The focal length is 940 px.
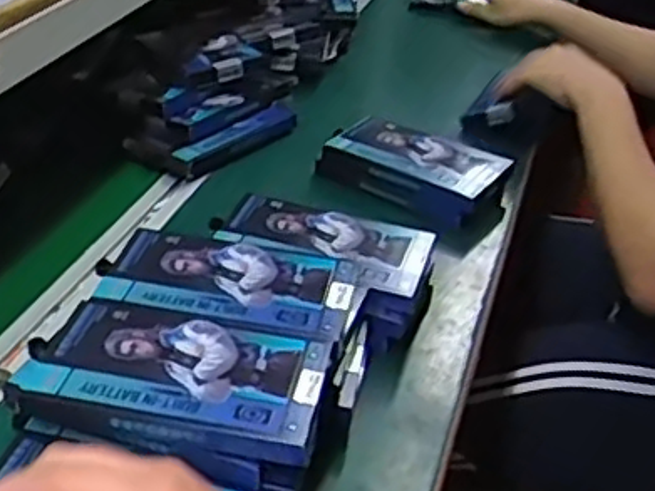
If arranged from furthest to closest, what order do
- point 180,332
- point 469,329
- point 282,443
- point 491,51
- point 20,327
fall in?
point 491,51 > point 20,327 > point 469,329 > point 180,332 > point 282,443

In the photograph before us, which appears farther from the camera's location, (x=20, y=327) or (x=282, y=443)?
(x=20, y=327)

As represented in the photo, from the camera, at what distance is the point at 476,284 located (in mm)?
800

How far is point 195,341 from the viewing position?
0.572 m

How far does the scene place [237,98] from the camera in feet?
3.230

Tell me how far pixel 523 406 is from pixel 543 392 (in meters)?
0.027

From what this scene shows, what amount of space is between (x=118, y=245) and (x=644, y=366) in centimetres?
56.9

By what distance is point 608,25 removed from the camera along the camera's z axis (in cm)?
121.2

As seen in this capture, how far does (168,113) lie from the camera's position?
3.124 feet

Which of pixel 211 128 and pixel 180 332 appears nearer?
pixel 180 332

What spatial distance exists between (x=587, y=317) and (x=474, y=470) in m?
0.235

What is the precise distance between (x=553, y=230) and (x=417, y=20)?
439 mm

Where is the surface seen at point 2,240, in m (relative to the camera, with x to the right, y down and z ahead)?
(-0.353, -0.005, 1.013)

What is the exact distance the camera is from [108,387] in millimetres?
532

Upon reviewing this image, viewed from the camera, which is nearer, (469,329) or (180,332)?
(180,332)

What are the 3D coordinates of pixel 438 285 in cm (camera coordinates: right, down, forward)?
(9.4, 3.4, 80.1)

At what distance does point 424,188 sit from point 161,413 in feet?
1.413

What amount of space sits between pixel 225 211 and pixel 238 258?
292mm

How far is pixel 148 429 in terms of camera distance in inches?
20.53

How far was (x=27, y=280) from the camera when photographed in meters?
1.003

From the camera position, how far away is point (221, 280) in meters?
0.629

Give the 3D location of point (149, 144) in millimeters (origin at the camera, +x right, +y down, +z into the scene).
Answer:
(-180, -102, 948)

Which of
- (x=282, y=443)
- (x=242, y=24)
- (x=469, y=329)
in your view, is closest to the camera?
(x=282, y=443)
